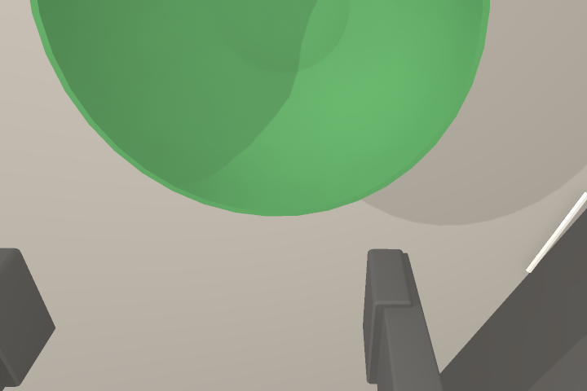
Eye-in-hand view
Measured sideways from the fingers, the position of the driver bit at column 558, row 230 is 19.5 cm to the right.
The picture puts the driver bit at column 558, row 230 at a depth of 34.6 cm.
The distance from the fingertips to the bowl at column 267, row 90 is 19.1 cm.
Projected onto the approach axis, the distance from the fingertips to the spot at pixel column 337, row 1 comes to 19.4 cm.
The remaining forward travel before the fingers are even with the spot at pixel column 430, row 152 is 19.6 cm.
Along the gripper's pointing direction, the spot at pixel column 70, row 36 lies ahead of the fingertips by 13.9 cm.
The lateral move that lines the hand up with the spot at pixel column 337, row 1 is 3.4 cm to the right.
